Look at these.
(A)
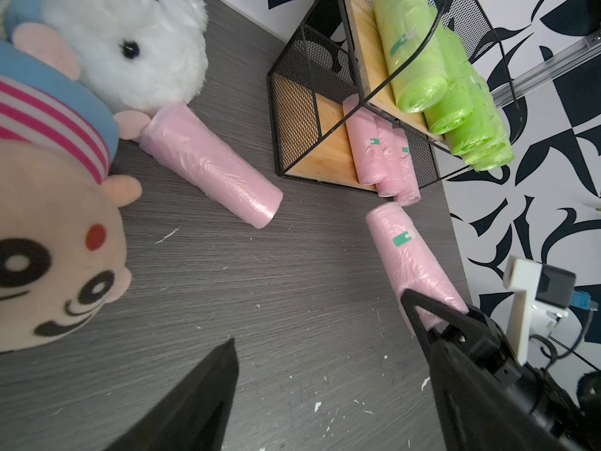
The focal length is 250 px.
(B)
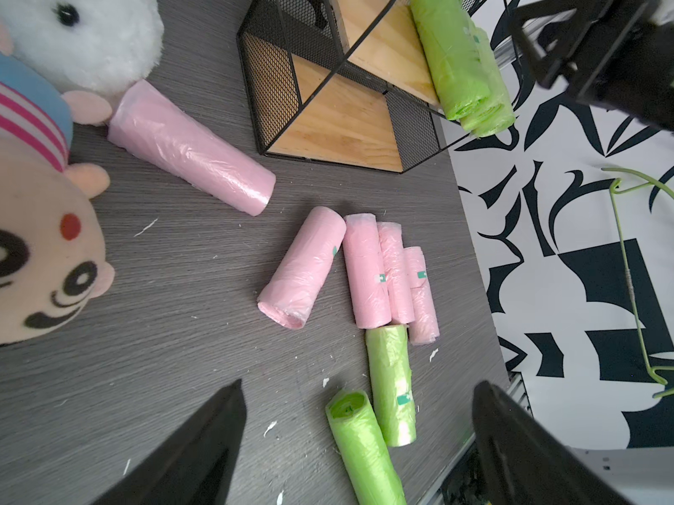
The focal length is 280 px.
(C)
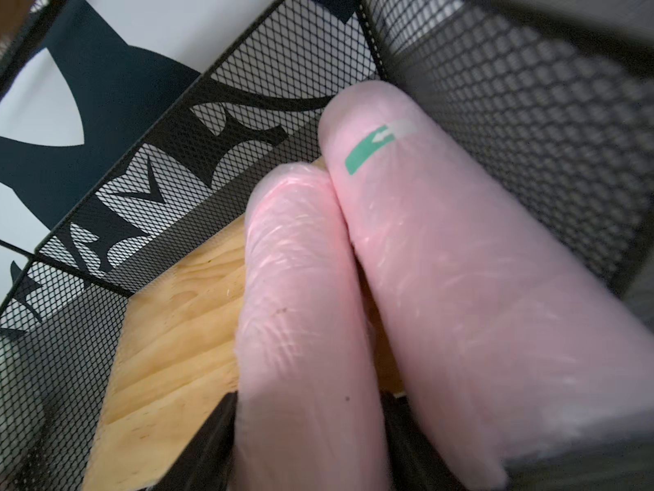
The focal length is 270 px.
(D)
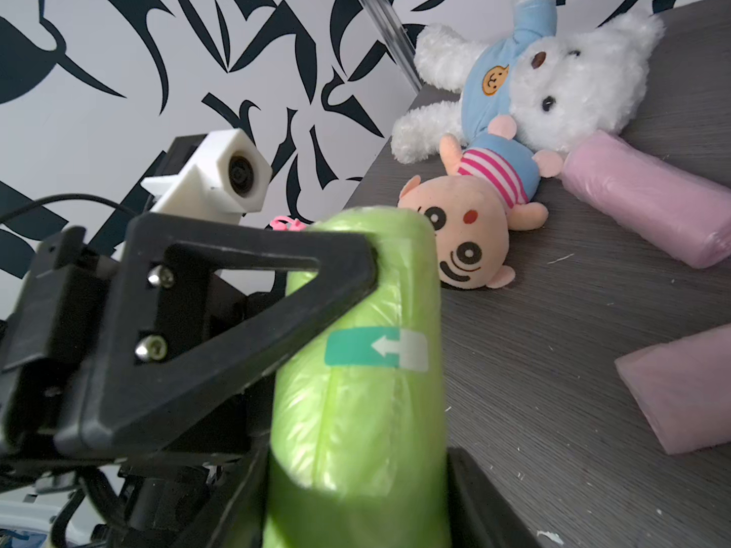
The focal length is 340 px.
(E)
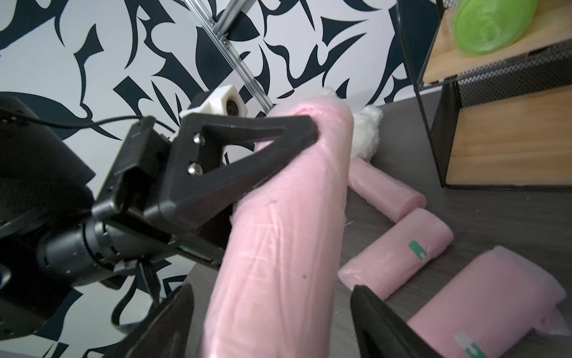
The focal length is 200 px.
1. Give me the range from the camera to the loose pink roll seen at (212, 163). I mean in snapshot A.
about 25.3 cm
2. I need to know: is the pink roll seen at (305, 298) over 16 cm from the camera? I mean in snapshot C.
no
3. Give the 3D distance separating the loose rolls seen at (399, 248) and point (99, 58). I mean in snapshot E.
about 77.5 cm
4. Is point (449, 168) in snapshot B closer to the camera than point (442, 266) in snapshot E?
no
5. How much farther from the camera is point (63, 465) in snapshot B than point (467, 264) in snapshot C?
13.3 cm
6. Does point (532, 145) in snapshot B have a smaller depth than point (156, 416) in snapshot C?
no
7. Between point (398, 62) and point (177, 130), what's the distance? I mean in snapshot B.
about 22.7 cm
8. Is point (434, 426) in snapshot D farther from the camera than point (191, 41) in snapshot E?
no
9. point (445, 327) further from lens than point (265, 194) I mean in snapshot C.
no
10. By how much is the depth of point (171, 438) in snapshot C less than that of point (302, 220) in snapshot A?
20.3 cm
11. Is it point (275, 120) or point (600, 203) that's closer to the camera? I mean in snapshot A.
point (275, 120)
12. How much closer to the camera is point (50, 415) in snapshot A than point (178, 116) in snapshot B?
6.1 cm
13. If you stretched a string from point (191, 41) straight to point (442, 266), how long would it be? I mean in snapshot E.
about 81.8 cm
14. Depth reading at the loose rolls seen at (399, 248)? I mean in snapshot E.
about 23.8 cm
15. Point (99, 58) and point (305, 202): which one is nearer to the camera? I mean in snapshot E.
point (305, 202)
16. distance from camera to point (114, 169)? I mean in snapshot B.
about 25.4 cm
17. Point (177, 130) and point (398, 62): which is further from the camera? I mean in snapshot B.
point (398, 62)
